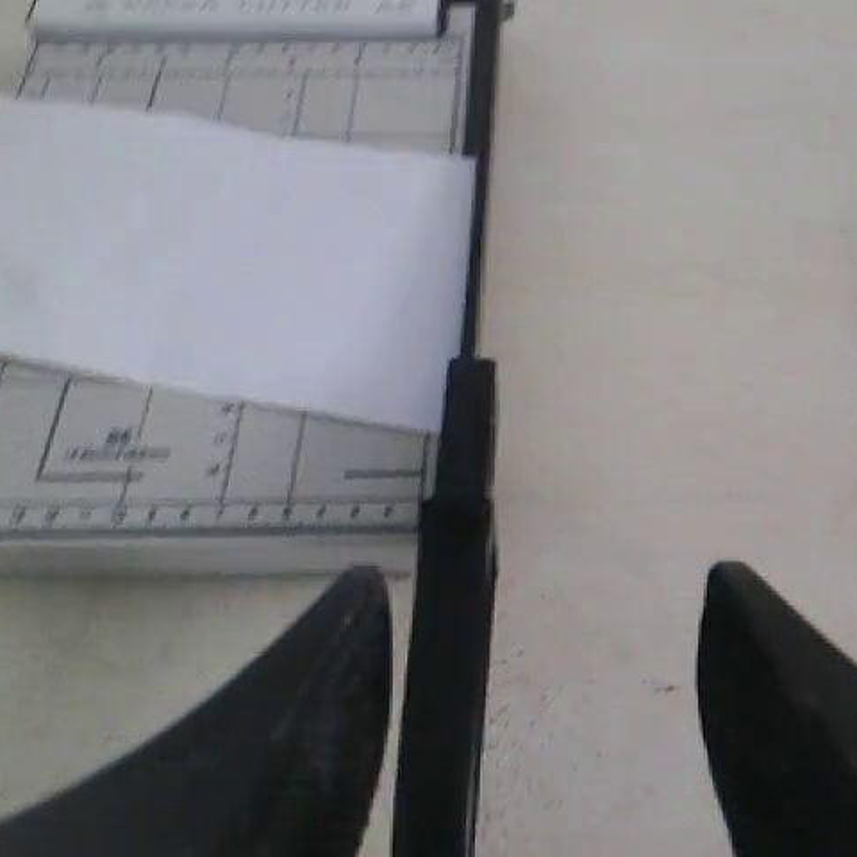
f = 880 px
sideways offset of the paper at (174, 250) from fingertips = left 127 millimetres
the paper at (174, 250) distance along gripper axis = 203 millimetres
